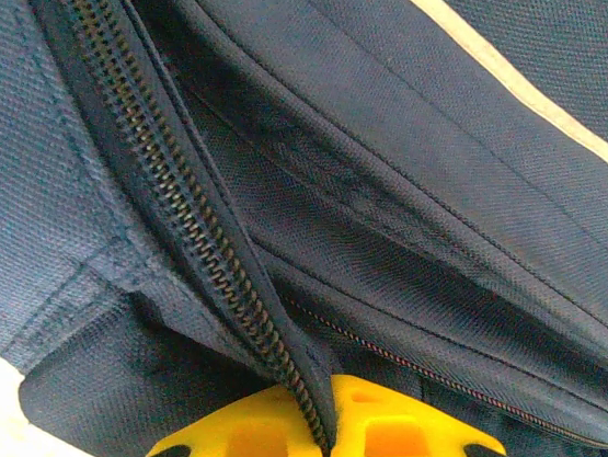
Q: What is the depth value of point (175,445)?
A: Its depth is about 6.4 centimeters.
Q: Work out how far point (202,446) is from point (12,403).
A: Around 12.9 centimeters, point to point.
Q: Give the depth of point (202,446) relative to the camera.
A: Point (202,446) sits about 6.3 centimeters away.
Q: Is point (266,429) in excess of 20 centimeters from the lens? Answer yes or no.
A: no
Q: Which one is closer to the lens, point (260,435) or point (12,403), in this image?
A: Point (260,435) sits closer.
Q: How far does point (203,449) lie from the point of view of this shot?
A: I'd say 6.2 centimeters.
Q: How far does point (270,401) lie from the point of view of this shot?
A: That's 7.7 centimeters.
Q: how far between point (270,401) and point (260,435)
A: 0.7 centimeters or so.
